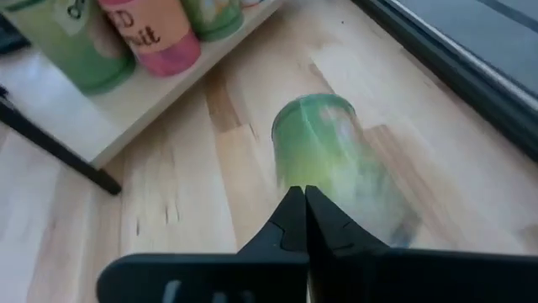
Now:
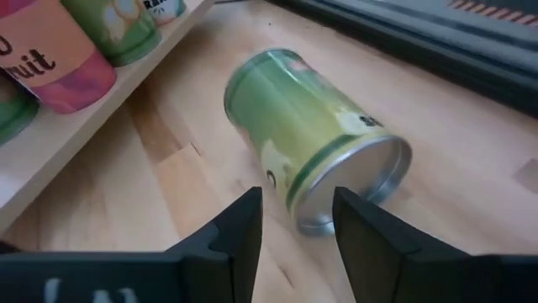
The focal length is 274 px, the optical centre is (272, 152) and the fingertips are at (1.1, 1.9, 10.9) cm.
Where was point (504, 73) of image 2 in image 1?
[536, 132]
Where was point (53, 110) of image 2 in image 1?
[147, 72]
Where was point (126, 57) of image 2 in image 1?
[212, 36]
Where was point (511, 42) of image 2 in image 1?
out of view
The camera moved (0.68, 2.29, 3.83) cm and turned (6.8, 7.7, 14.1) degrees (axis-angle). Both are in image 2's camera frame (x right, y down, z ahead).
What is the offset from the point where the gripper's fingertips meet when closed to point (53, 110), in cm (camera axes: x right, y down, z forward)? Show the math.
Same point in image 1: (147, 72)
Lens distortion: small
Corrected for the turn = (147, 72) rotated by (-6.8, -7.7, -14.1) degrees = (90, 140)
Disparity in x = 90 − 53 = 37 px
Pixels from centre = 90 − 272 = -182 px
Depth = (focal length × move right − pixels from centre × move ahead) / disparity = (274 × 0.68 − (-182) × 3.83) / 37 = (186.32 − (-697.06)) / 37 = 883.38 / 37 = 23.9 cm
Right of the camera ≈ -19.4 cm
Down from the camera ≈ -3.7 cm
From the fingertips = (right, down, depth) − fingertips = (-19.4, -3.7, 23.9) − (1.1, 1.9, 10.9) = (-20.5, -5.6, 13.0) cm
Between the fingers? no
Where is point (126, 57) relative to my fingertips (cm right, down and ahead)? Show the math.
Same point in image 1: (212, 36)
Lens distortion: small
Corrected for the turn = (212, 36) rotated by (-6.8, -7.7, -14.1) degrees = (152, 91)
Disparity in y = 91 − 57 = 34 px
Pixels from centre = 91 − 152 = -61 px
Depth = (focal length × move down − pixels from centre × move ahead) / disparity = (274 × 2.29 − (-61) × 3.83) / 34 = (627.46 − (-233.63)) / 34 = 861.09 / 34 = 25.3 cm
Right of the camera ≈ -13.7 cm
Down from the camera ≈ -8.9 cm
From the fingertips = (right, down, depth) − fingertips = (-13.7, -8.9, 25.3) − (1.1, 1.9, 10.9) = (-14.8, -10.8, 14.4) cm
Between the fingers? no
